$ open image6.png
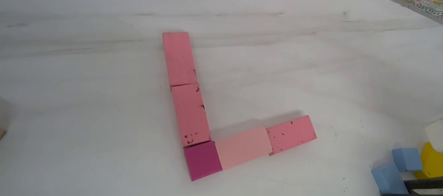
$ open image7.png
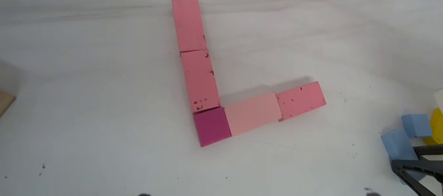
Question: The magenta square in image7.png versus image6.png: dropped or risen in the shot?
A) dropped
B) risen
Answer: B)

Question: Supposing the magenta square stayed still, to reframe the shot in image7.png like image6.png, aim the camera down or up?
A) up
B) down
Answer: A)

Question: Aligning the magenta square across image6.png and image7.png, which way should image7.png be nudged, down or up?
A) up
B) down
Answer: B)

